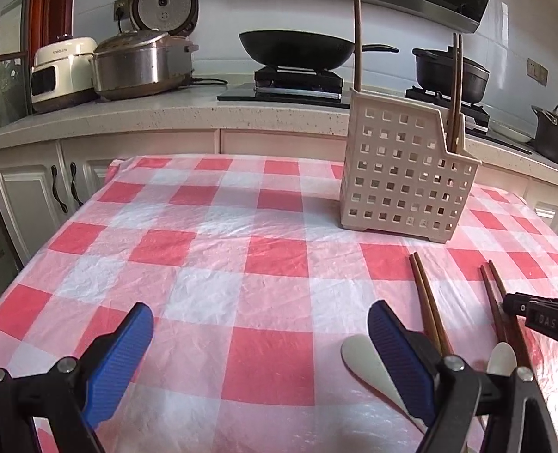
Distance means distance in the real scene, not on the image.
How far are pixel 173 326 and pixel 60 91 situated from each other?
83.8 cm

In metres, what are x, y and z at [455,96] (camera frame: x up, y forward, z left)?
(0.158, 0.273, -0.218)

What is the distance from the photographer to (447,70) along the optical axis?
0.575 metres

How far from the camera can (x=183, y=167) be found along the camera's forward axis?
0.443 m

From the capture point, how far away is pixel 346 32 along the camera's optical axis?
83.1cm

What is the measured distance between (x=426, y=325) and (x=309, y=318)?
9.6 cm

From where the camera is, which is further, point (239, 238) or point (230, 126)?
point (230, 126)

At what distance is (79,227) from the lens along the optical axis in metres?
0.277

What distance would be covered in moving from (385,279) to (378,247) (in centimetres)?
5.0

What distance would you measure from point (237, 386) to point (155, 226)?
205 mm

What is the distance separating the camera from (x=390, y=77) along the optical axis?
916 mm

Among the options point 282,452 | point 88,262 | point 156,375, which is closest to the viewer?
point 282,452

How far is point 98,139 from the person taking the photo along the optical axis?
0.474 meters

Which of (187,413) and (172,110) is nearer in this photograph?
(187,413)

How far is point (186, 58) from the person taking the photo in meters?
0.710

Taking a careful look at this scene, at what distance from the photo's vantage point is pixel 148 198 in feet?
1.129

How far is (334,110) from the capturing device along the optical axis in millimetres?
462

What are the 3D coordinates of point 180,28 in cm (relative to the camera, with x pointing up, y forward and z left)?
(67.4, 75.6, 32.0)

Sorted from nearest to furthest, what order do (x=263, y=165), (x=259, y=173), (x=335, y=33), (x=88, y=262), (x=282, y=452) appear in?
(x=282, y=452) < (x=88, y=262) < (x=259, y=173) < (x=263, y=165) < (x=335, y=33)

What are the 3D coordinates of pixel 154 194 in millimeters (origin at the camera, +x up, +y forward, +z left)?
(44, 356, 167)

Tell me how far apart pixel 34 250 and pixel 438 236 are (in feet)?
3.343

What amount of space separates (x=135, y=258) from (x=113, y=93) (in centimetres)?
59.5

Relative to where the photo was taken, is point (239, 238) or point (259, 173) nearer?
point (239, 238)
